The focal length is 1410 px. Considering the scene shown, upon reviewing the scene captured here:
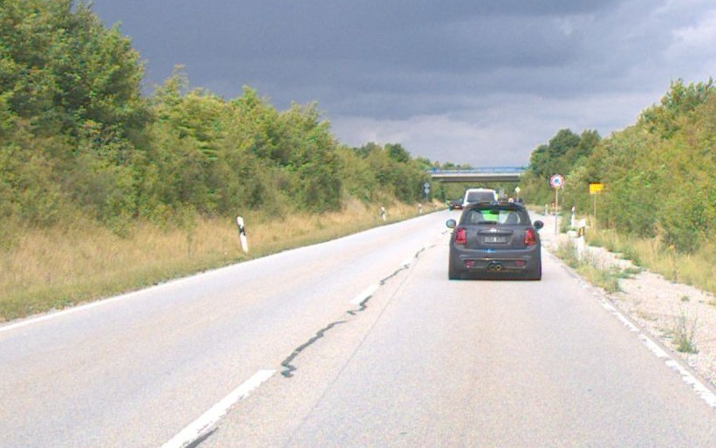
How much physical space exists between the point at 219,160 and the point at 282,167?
861 inches

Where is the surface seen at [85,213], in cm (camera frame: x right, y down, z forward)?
(-715, -27, 3829)

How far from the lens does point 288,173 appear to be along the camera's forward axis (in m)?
77.3

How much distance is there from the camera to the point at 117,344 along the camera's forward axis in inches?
595

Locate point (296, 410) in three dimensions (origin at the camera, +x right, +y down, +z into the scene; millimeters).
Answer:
(-439, 1284, 10323)

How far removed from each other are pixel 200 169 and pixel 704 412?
42.2m

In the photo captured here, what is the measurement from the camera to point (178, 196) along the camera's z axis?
49047 mm

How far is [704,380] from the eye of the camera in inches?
467

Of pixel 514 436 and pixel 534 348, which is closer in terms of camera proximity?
pixel 514 436

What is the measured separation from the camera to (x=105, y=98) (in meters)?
44.0

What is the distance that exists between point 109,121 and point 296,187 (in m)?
34.1

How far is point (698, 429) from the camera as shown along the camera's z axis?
30.7 ft

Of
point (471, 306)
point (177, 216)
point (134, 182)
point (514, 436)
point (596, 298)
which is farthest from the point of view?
point (177, 216)

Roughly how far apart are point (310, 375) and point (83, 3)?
34.8 metres

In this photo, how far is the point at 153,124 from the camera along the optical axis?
4465 cm

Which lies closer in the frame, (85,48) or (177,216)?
(85,48)

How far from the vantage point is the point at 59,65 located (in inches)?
1571

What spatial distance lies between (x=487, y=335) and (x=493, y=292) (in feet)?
24.7

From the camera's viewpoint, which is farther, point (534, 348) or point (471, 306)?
point (471, 306)

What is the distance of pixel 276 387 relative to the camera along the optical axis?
38.4 feet

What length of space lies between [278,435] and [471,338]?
21.5 ft

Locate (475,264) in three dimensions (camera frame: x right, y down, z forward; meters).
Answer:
(2.08, 0.67, 24.92)

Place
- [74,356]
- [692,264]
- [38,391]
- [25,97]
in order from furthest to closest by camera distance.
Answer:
[25,97]
[692,264]
[74,356]
[38,391]
